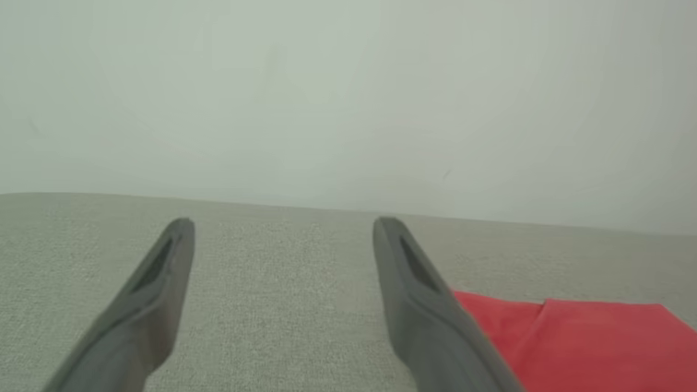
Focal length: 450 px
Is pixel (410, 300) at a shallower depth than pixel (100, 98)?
Yes.
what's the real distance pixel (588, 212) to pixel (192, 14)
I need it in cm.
Somewhere around 64.4 centimeters.
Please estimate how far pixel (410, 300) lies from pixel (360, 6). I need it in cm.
Estimated: 55.3 centimeters.
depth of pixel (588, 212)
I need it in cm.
Roughly 74.1 centimeters from the viewpoint.
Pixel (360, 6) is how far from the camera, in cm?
Estimated at 57.5 centimeters.
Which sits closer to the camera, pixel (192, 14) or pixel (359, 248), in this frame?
The closer one is pixel (359, 248).
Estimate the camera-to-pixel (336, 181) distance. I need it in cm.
Approximately 65.5 centimeters.
